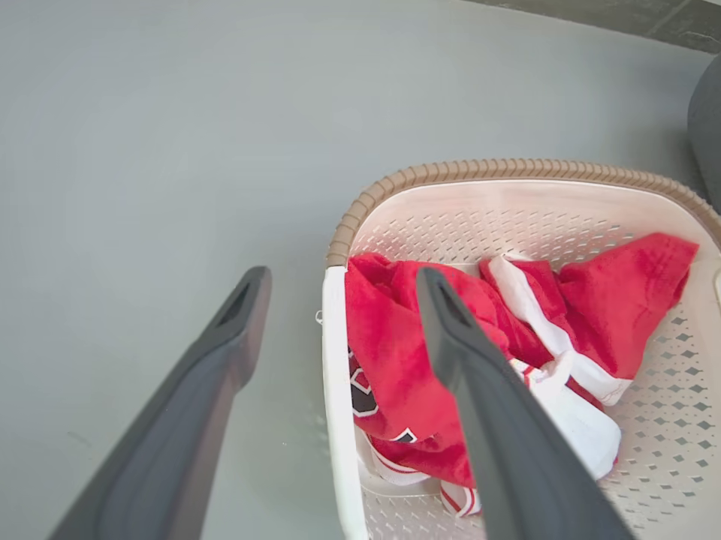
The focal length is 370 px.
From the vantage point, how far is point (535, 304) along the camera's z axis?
265mm

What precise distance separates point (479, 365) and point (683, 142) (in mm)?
576

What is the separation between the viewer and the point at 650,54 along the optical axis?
52.1cm

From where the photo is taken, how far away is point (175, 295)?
0.907 feet

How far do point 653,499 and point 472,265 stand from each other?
0.184 m

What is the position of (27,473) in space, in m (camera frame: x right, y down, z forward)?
(-0.222, 0.137, 0.222)

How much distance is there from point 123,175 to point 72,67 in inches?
4.81

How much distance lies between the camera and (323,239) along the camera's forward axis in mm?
322

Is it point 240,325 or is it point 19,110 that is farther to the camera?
point 19,110

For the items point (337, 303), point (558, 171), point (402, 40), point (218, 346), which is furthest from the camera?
point (402, 40)

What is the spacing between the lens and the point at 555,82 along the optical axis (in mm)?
455

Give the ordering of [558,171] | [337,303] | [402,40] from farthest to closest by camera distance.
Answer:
[402,40] > [558,171] > [337,303]

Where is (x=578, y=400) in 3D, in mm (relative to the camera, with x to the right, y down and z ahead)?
(142, 85, 249)

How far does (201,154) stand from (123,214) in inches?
3.27

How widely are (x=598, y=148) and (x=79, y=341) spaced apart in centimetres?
55.0

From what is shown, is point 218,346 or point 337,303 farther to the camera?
point 337,303

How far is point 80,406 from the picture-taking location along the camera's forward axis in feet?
0.789

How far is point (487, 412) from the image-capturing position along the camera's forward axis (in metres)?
0.069

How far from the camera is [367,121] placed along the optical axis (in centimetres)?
36.6

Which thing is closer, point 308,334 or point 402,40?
point 308,334

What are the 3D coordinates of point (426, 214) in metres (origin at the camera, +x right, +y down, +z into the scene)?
(0.041, -0.035, 0.230)

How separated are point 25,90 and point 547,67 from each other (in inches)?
22.08

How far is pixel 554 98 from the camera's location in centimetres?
44.5
